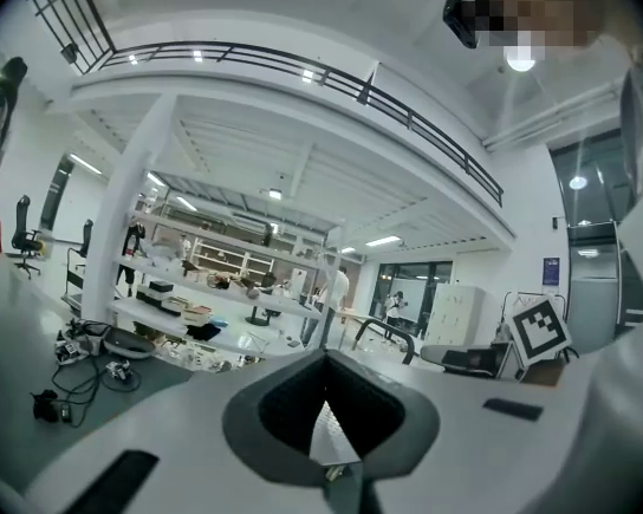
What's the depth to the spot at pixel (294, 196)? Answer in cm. About 338.7 centimeters.
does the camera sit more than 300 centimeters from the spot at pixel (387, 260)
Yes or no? yes
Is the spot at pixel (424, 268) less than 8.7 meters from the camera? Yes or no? yes
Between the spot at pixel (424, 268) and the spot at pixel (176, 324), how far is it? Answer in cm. Looks like 534.8 centimeters.
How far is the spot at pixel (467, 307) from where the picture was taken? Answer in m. That's 2.640 meters.
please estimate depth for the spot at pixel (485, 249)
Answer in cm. Its depth is about 289.1 centimeters.
